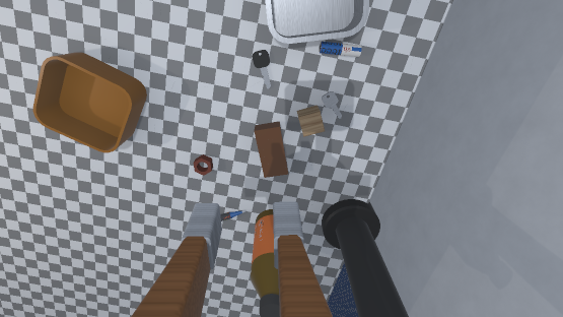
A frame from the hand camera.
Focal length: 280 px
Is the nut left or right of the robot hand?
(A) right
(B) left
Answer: B
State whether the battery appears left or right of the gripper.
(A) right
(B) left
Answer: A
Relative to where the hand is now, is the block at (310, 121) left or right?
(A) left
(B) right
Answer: B
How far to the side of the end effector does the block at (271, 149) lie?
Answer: Right by 13 mm
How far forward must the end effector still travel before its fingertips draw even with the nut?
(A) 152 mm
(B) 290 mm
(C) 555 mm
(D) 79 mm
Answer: B
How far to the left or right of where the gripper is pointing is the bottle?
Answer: Right by 6 mm
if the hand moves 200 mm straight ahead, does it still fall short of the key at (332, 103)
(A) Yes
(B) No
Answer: A
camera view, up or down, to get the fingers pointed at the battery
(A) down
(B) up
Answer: B
